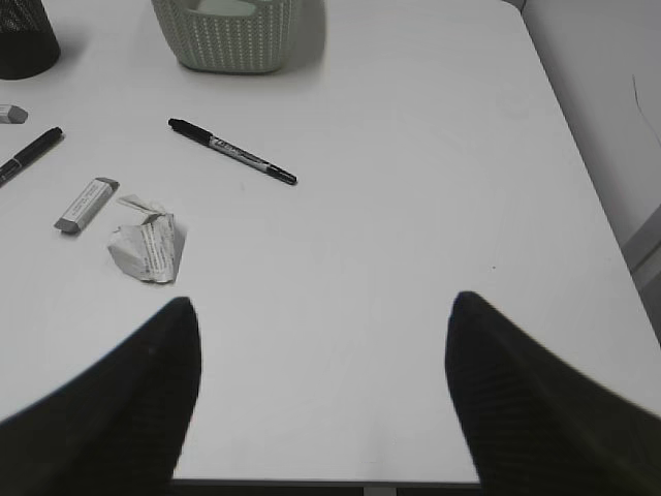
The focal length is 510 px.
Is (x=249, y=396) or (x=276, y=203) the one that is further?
(x=276, y=203)

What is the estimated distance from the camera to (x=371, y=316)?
375 millimetres

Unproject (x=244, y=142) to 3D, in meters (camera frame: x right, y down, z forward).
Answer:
(-0.083, -0.082, 0.479)

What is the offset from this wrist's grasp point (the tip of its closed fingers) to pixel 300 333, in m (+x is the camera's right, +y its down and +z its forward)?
(-0.022, 0.049, 0.242)

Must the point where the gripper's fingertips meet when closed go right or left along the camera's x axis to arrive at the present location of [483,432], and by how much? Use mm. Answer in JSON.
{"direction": "right", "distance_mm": 31}

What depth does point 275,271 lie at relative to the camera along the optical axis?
15.49 inches

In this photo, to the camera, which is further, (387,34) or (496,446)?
(387,34)

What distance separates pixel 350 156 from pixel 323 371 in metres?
0.211

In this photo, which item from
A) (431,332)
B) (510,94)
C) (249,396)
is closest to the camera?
(249,396)

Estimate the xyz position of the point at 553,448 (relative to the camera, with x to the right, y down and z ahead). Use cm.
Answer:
(3.1, 3.1, 7.3)

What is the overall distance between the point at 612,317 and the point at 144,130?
16.99 inches

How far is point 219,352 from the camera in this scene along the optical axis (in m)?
0.351

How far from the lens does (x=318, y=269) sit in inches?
15.63

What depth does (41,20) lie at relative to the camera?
0.508 metres

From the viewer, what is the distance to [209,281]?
0.385 metres

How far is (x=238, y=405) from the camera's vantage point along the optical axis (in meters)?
0.331

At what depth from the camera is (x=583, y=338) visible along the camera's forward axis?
37.6cm

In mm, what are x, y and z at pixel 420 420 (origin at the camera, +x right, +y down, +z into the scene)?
(58, 125, 332)

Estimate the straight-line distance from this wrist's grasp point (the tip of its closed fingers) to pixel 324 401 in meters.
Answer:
0.232

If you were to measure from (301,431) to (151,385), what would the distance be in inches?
10.01

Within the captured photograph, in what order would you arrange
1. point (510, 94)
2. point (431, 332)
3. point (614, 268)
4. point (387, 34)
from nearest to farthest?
1. point (431, 332)
2. point (614, 268)
3. point (510, 94)
4. point (387, 34)

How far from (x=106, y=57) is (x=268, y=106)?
18.8 centimetres

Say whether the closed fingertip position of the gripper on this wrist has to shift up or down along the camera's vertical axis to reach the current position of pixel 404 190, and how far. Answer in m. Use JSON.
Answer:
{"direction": "up", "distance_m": 0.060}

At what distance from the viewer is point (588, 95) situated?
21.38 inches

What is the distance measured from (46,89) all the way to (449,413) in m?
0.477

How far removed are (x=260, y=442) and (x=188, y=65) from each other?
386mm

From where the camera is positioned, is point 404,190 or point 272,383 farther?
point 404,190
